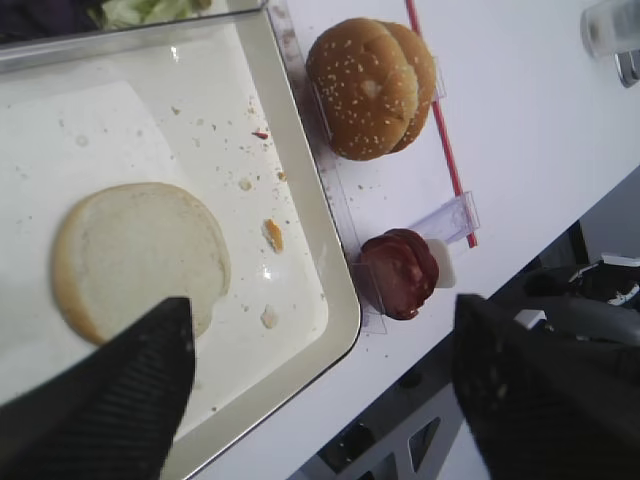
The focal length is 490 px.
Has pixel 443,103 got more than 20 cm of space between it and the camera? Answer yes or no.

yes

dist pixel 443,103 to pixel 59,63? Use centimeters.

~32.7 cm

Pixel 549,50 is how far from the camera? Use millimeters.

Around 608 mm.

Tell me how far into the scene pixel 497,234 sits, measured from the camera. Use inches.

I'd estimate 19.9 in.

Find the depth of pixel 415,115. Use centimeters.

The depth is 31.8 cm.

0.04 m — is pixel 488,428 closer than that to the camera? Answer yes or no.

no

